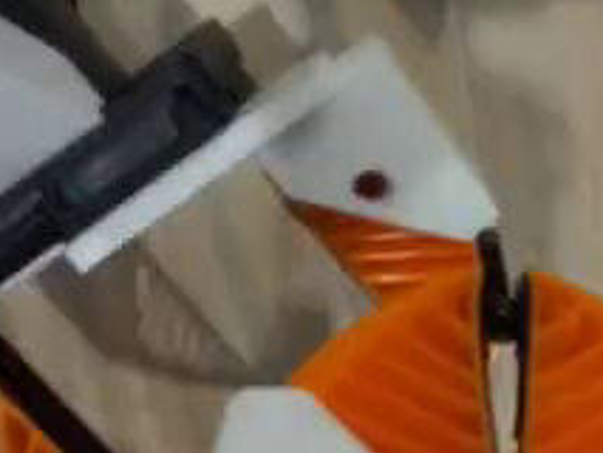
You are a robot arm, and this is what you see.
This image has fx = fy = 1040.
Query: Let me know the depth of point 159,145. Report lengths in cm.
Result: About 24.0 cm from the camera.
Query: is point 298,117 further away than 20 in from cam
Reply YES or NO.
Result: NO
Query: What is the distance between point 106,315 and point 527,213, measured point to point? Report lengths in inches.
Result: Best guess: 7.3 in.
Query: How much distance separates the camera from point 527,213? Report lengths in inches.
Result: 17.4 in from the camera.
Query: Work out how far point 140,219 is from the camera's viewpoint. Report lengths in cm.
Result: Roughly 24.6 cm.
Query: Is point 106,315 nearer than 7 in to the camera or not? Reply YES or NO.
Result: NO
